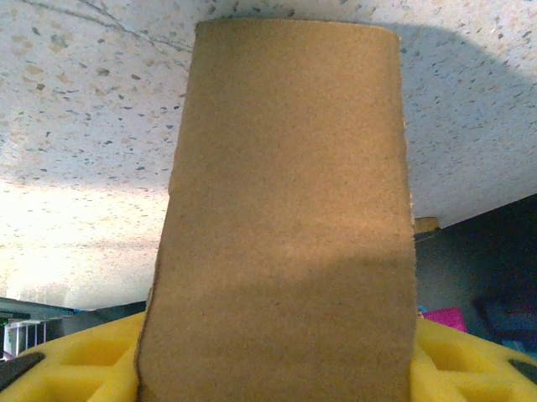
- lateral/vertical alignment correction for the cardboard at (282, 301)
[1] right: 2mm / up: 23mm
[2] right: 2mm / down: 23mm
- 1
